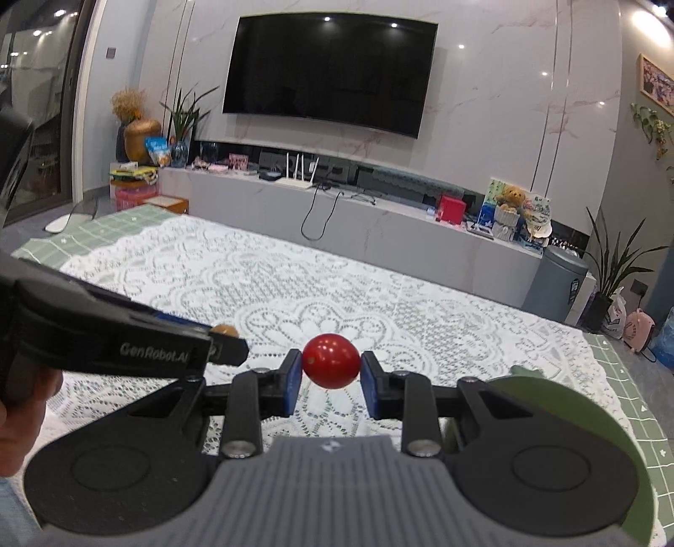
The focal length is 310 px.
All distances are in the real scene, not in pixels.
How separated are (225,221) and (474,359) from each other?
5.689 ft

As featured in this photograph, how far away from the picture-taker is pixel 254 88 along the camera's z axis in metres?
1.598

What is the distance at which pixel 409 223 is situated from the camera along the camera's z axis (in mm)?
1511

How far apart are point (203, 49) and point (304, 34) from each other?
0.821m

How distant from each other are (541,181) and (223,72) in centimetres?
209.7

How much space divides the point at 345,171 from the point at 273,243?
1.314 m

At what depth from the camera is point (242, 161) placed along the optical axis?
75.19 inches

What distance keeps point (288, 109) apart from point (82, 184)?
1839 mm

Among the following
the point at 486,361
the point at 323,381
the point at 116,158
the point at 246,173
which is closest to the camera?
the point at 323,381

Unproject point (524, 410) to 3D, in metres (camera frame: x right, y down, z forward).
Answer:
(0.048, 0.032, 0.064)

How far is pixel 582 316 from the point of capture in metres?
1.418

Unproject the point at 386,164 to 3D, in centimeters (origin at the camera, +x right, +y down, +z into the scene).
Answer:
(30.6, -66.9, 167.3)

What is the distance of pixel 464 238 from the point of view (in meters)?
1.453

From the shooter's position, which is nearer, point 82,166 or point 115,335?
point 115,335

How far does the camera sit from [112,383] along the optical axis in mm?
228

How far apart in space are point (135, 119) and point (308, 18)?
1519 mm

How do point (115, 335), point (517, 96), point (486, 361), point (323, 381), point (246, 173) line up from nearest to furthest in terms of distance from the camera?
point (115, 335), point (323, 381), point (486, 361), point (517, 96), point (246, 173)

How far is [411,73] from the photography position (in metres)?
1.340

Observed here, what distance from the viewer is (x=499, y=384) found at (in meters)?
0.205

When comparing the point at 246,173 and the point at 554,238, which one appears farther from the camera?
the point at 246,173

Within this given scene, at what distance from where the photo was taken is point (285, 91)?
5.141 ft

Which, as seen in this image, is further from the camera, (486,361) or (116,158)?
(116,158)

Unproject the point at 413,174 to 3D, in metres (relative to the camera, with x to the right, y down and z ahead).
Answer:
(0.457, -0.618, 1.681)
